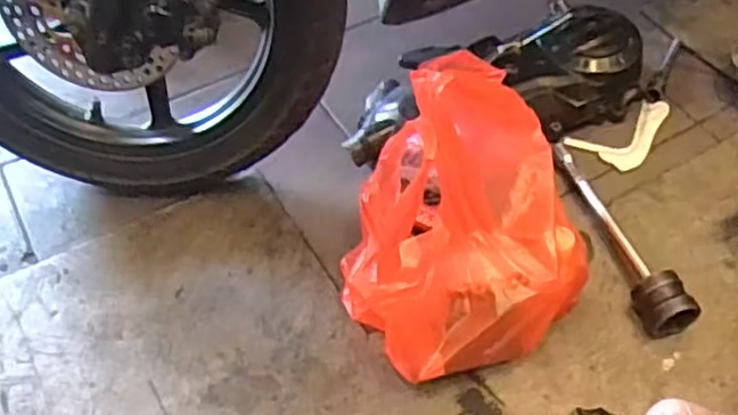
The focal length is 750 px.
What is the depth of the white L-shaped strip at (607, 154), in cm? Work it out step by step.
Opposite edges: (570, 147), (668, 102)
True span across the line of sight: about 14.2 cm
Span in pixels = sqrt((668 - 570)^2 + (147 - 102)^2) = 108 px
Distance from the camera = focal length * true span / span in pixels = 750 * 14.2 / 108 = 98.6 cm
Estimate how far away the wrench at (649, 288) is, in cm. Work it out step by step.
Opposite edges: (553, 145), (685, 330)
True span across the line of sight: about 25.6 cm
Span in pixels = sqrt((685 - 553)^2 + (330 - 145)^2) = 227 px
Distance from the camera = focal length * true span / span in pixels = 750 * 25.6 / 227 = 84.6 cm
